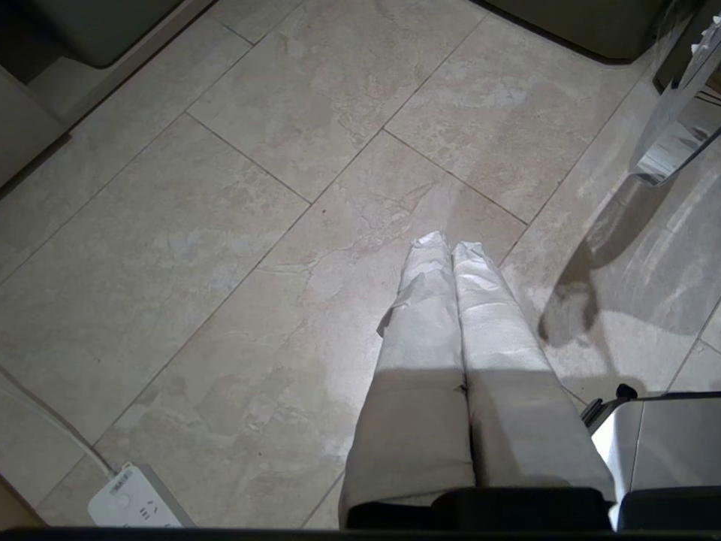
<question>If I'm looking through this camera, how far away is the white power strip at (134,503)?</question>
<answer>748 mm</answer>
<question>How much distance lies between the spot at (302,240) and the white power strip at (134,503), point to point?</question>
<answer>483 mm</answer>
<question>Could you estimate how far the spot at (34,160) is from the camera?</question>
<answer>982 mm</answer>
